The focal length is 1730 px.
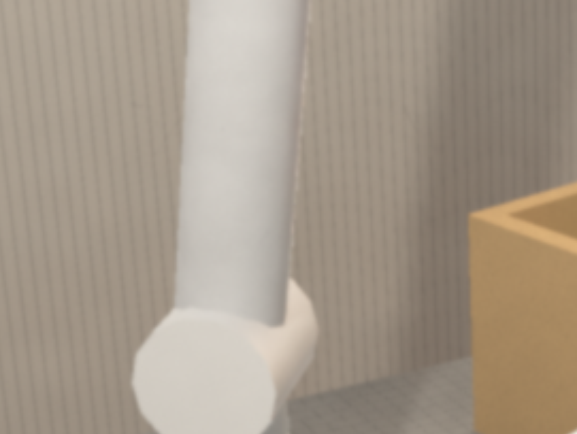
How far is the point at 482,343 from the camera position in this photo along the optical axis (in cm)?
87.9

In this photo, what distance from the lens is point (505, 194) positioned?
3.849ft

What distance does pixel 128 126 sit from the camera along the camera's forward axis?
1.055 m

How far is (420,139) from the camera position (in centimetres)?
113.6

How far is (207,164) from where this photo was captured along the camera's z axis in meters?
0.701

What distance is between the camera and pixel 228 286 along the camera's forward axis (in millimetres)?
716

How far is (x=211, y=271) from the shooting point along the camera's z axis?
71.6 cm
